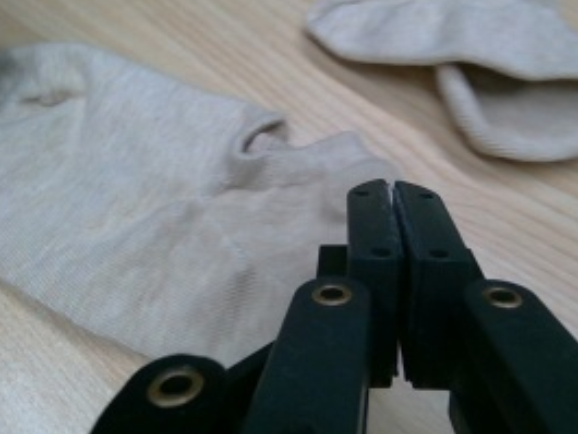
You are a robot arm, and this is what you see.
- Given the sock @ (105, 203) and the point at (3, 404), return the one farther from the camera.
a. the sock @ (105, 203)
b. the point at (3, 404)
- a
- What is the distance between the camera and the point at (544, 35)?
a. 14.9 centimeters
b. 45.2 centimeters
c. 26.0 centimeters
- a
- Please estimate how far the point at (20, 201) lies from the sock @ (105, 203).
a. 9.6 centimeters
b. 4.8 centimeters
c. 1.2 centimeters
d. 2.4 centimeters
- d
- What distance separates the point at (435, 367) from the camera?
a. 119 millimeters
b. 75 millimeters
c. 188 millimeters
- b
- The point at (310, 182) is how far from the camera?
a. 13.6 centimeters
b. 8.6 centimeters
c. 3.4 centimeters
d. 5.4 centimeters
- a
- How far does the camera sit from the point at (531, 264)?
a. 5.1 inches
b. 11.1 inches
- a
